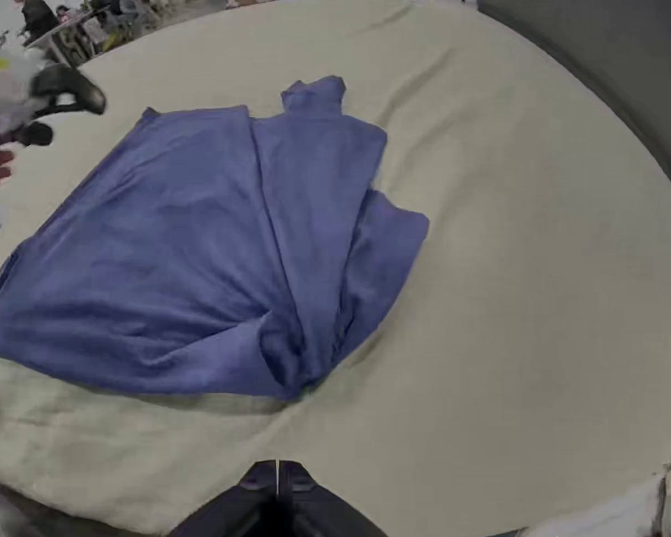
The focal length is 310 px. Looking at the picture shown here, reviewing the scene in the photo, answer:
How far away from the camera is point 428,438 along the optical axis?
0.177 meters

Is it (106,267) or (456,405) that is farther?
(106,267)

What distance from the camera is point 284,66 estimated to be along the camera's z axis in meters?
0.470

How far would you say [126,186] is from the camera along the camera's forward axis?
29.5 cm

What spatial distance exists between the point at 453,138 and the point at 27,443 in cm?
55.2

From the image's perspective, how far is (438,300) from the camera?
23.0cm

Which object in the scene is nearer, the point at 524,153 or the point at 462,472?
the point at 462,472

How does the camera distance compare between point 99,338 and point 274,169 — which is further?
point 274,169

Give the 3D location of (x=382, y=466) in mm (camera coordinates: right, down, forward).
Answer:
(34, 120, 168)

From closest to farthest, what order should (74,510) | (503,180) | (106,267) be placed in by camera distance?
(74,510)
(106,267)
(503,180)

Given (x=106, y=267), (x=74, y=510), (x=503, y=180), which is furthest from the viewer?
(x=503, y=180)

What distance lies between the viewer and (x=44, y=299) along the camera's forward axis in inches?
8.54

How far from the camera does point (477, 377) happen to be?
198 millimetres

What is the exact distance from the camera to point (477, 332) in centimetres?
21.6

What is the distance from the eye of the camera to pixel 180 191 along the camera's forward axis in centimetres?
28.9

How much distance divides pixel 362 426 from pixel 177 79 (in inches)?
25.93

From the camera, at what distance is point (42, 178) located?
0.378 meters

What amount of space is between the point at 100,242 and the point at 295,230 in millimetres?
207

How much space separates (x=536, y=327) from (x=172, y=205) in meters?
0.343

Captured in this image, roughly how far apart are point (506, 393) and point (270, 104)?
0.419m

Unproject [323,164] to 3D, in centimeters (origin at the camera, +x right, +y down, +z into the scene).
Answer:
(-0.9, -10.1, 29.7)

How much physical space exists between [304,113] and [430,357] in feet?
1.019

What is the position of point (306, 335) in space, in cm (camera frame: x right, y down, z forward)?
(-1.9, 4.5, 20.4)
